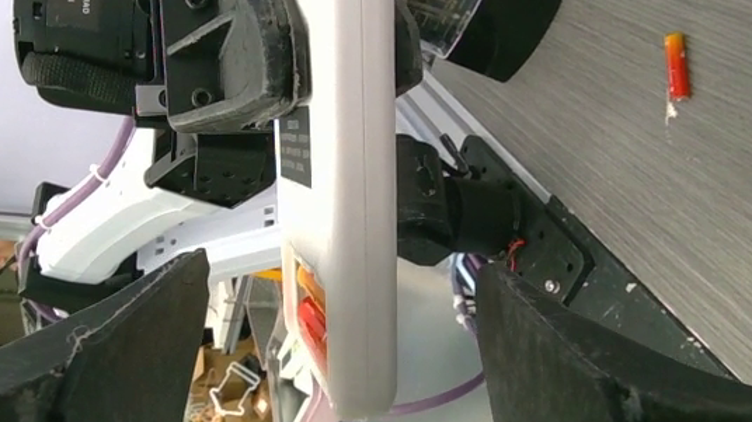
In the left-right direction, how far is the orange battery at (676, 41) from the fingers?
For the orange battery at (676, 41): 203 mm to the right.

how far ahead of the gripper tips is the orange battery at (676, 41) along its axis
Something like 231 mm.

